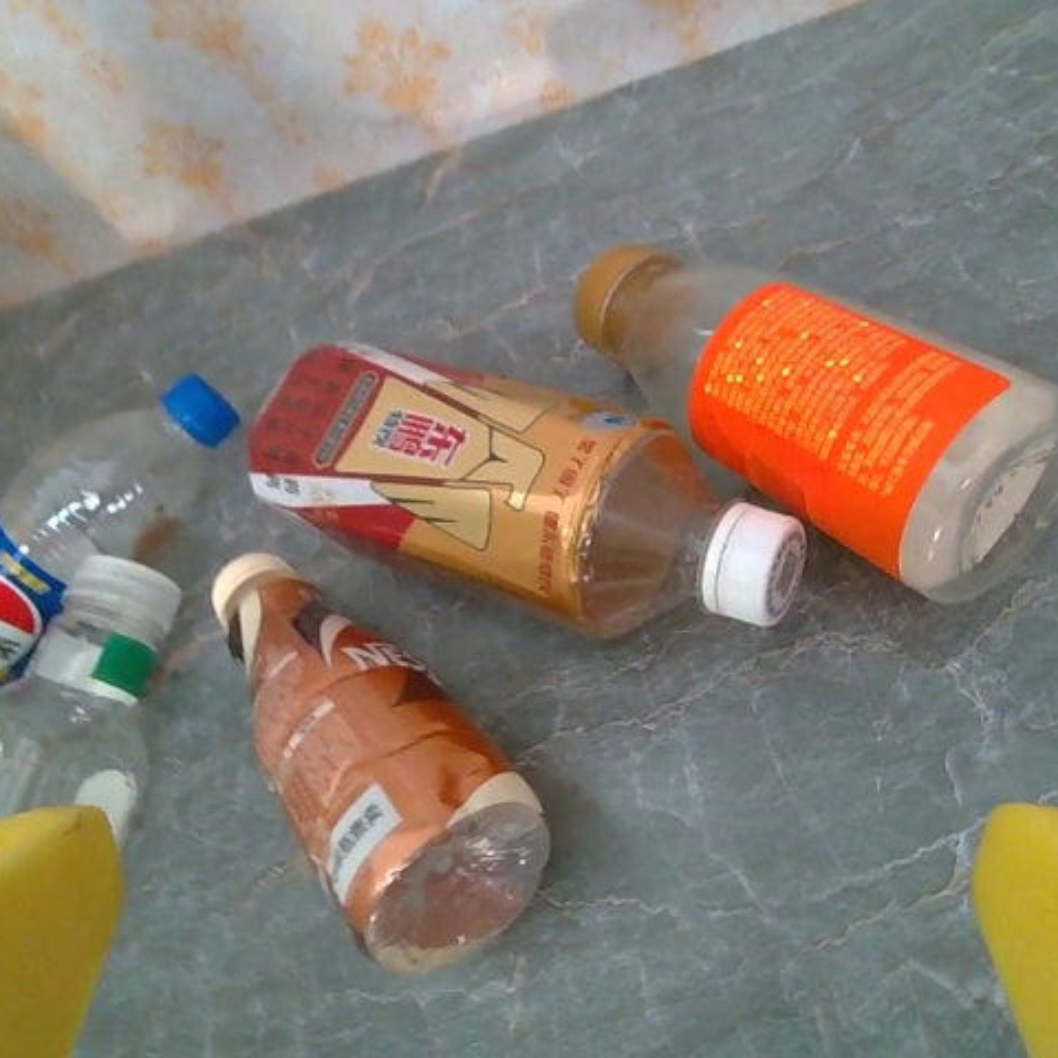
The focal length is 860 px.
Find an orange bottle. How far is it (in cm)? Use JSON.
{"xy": [424, 836], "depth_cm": 20.0}
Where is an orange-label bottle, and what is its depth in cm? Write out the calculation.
Pixel: (821, 402)
Opposite edges: (779, 500), (882, 323)
Span in the image = √((882 − 779)² + (500 − 323)²) = 205 px
Physical span ≈ 5.1 cm
Distance = focal length × physical span / span in the image = 860 × 5.1 / 205 = 21.4 cm
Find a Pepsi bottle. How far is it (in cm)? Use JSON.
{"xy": [109, 486], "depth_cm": 34.5}
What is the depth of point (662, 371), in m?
0.262
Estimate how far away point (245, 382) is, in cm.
42.1
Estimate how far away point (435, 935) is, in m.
0.222
